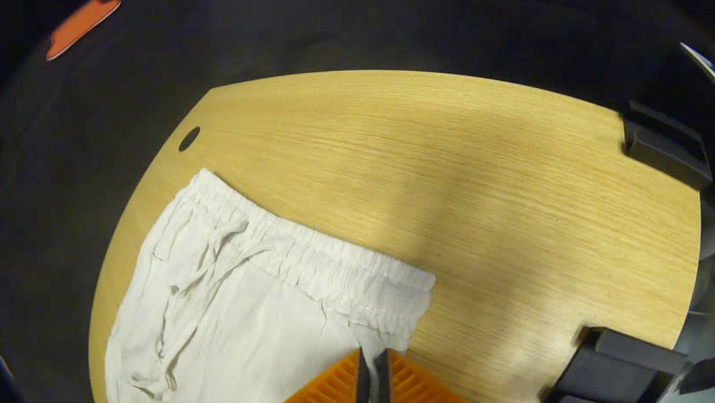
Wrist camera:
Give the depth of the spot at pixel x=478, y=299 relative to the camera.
~12.9 centimeters
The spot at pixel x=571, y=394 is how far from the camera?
~7.0 centimeters
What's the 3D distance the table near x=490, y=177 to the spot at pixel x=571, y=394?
~15.4 centimeters
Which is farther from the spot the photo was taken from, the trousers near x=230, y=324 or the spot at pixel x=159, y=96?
the spot at pixel x=159, y=96
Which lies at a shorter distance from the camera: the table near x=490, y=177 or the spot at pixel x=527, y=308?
the spot at pixel x=527, y=308
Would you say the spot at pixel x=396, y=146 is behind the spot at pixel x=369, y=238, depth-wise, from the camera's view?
yes
